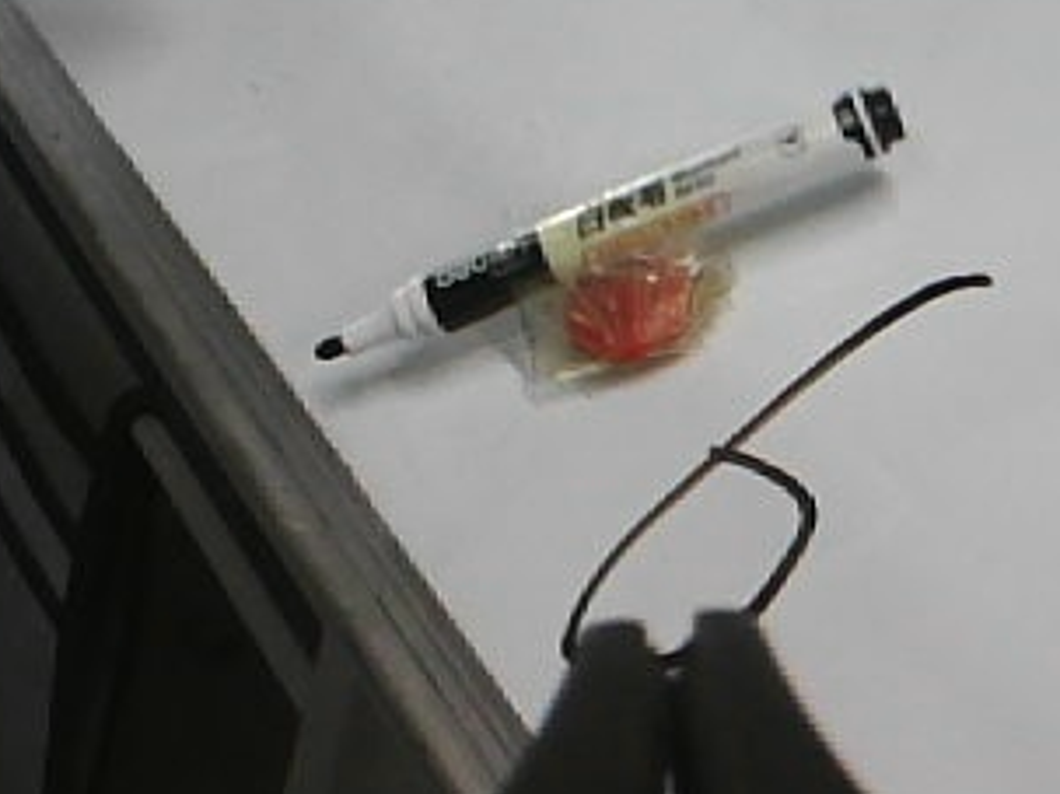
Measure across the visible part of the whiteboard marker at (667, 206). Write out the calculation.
Actual span: about 14.4 cm
Edges: (315, 352), (897, 111)
Span in the image = sqrt((897 - 315)^2 + (352 - 111)^2) = 630 px
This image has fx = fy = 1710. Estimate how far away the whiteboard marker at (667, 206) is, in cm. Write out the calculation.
Depth = focal length * actual span / span in the image = 1710 * 14.4 / 630 = 39.1 cm
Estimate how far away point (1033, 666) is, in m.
0.31
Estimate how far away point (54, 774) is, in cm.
63.9
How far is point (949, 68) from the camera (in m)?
0.39
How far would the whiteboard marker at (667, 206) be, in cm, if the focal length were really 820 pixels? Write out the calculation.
Depth = focal length * actual span / span in the image = 820 * 14.4 / 630 = 18.7 cm
